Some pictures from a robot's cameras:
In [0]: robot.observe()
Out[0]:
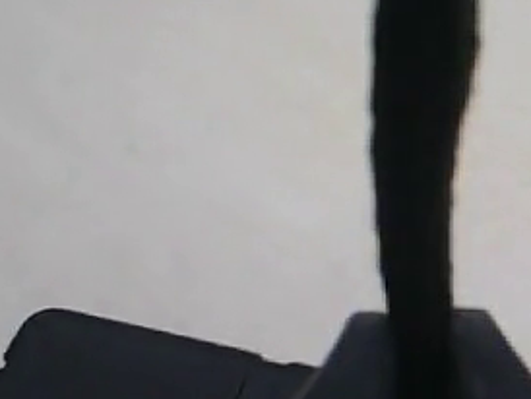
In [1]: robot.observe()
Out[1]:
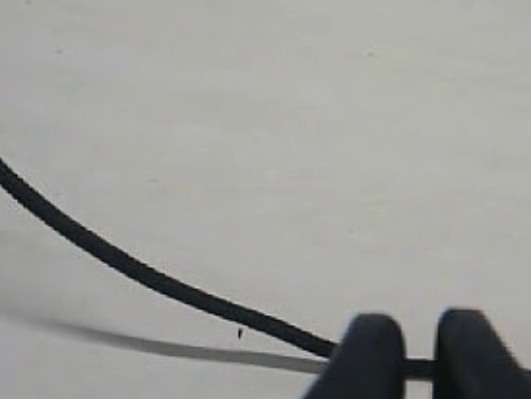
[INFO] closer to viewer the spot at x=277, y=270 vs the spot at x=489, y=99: the spot at x=277, y=270
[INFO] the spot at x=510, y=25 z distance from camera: 619 mm
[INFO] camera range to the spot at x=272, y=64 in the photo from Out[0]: 525 mm
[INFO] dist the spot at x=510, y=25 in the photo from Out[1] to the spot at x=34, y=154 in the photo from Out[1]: 332 mm
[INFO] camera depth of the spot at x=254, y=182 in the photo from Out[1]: 446 mm
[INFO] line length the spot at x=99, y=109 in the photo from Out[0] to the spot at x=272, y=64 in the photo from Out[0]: 97 mm
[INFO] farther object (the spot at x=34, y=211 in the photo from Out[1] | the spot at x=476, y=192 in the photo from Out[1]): the spot at x=476, y=192 in the photo from Out[1]
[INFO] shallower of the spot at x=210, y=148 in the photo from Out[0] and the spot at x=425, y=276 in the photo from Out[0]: the spot at x=425, y=276 in the photo from Out[0]
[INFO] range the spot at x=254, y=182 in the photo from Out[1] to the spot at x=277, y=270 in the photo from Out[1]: 58 mm
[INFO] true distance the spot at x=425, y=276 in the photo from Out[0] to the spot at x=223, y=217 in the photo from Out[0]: 367 mm
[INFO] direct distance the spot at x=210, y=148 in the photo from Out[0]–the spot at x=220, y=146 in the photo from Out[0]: 5 mm
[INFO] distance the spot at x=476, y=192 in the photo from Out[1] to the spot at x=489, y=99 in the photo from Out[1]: 94 mm
